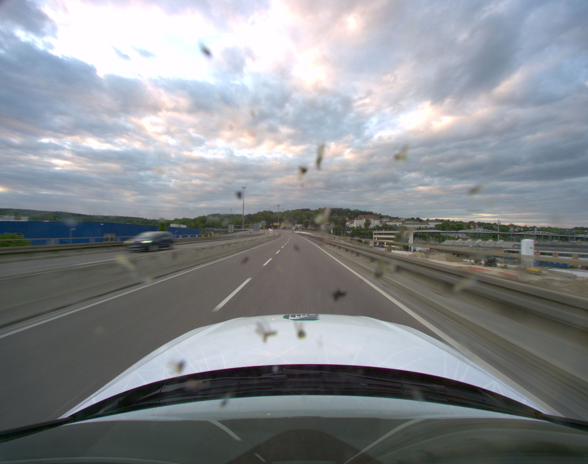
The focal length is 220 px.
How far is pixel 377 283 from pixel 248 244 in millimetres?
20507

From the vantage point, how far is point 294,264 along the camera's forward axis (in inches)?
408

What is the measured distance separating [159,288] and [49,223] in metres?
76.4

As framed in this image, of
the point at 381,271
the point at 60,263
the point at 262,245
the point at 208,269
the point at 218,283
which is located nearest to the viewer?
the point at 218,283

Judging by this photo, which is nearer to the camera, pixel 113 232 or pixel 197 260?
pixel 197 260

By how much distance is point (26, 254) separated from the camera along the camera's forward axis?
12211 mm

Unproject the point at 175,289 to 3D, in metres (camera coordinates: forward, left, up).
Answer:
(6.10, 3.41, -1.60)

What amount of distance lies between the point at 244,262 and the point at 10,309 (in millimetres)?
7701

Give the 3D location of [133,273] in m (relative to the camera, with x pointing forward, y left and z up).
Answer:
(7.51, 5.63, -1.45)

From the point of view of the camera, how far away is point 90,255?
1498 cm

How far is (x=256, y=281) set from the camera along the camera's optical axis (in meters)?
7.03

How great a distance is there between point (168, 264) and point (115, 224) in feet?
231

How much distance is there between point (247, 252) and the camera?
57.7ft

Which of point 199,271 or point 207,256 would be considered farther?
point 207,256

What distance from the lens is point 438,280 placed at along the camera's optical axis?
514 cm

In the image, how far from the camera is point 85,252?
15.3 m

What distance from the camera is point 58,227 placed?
5552cm

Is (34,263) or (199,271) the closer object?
(199,271)

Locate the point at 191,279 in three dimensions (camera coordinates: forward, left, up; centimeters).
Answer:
(744, 360, -163)

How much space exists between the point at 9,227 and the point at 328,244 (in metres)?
79.9

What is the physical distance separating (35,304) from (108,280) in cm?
206

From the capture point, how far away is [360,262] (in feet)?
30.8

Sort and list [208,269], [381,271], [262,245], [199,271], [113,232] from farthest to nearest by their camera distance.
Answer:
[113,232]
[262,245]
[208,269]
[199,271]
[381,271]
